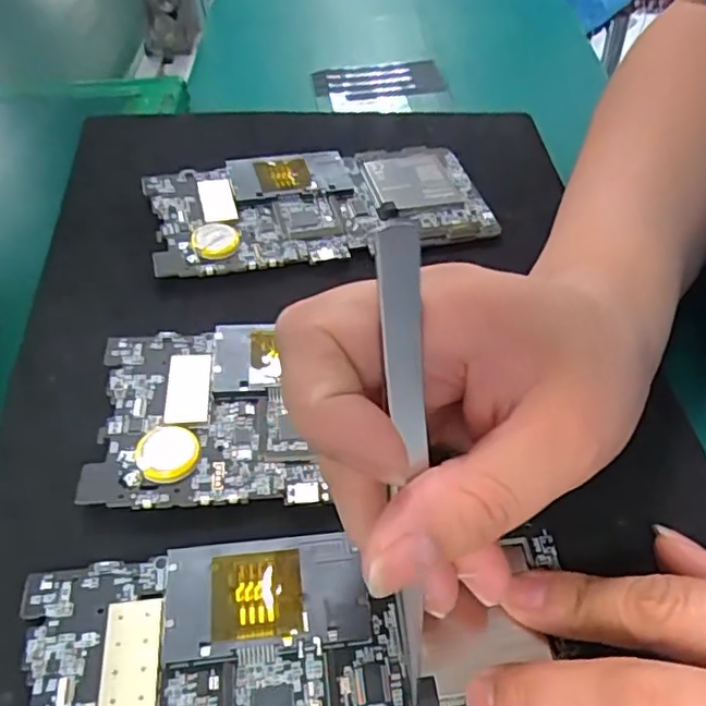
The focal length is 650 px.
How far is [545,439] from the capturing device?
151mm

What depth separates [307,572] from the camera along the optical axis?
0.19 m

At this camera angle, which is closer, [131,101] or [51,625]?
[51,625]

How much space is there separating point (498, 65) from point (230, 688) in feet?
3.59

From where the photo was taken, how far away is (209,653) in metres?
0.17

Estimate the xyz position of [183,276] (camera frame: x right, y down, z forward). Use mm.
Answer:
(-70, -32, 273)

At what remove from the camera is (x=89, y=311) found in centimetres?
26.1

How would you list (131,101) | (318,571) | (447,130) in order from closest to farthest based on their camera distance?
(318,571), (447,130), (131,101)

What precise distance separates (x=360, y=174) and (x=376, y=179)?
10mm

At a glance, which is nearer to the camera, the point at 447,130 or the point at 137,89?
the point at 447,130

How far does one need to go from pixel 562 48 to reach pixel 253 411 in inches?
42.38

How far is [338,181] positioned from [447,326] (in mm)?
185

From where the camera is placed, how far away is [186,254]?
278mm

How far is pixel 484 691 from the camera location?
0.17 metres

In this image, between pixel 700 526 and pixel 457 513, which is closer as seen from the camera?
pixel 457 513

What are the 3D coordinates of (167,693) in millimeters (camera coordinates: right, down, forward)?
(-49, 90, 171)

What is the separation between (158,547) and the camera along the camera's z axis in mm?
206

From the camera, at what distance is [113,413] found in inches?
8.93

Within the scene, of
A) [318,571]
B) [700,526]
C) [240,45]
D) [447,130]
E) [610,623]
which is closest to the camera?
[610,623]

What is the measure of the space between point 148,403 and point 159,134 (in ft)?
0.59

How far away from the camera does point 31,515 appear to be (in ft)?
0.68

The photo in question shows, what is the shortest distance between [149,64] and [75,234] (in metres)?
0.28

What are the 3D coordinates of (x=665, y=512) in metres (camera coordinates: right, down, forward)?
(0.106, 0.054, 0.215)
